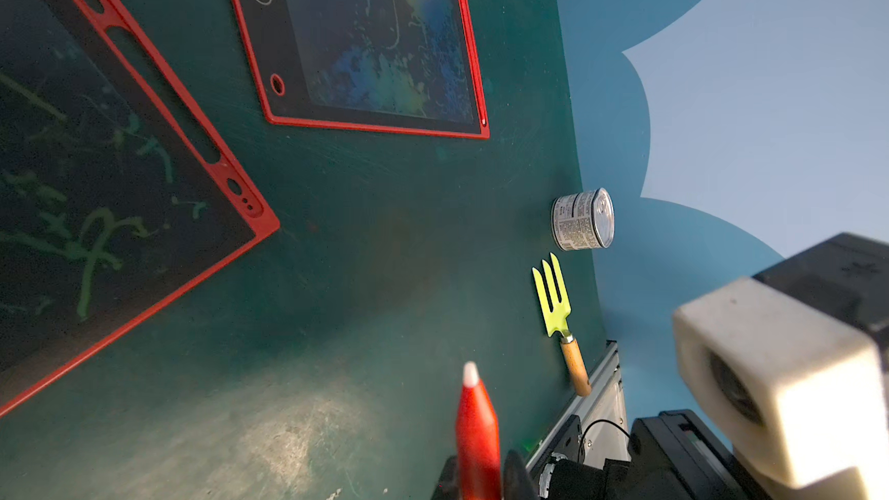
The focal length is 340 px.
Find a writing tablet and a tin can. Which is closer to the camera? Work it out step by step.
Writing tablet: at (77, 169), depth ≈ 14.1 cm
Tin can: at (583, 219), depth ≈ 43.4 cm
Compare the depths: 14.1 < 43.4
Closer to the camera: writing tablet
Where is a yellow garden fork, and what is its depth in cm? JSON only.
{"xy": [555, 301], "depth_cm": 45.6}
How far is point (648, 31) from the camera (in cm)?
49.5
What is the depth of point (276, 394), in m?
0.195
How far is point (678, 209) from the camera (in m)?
0.535
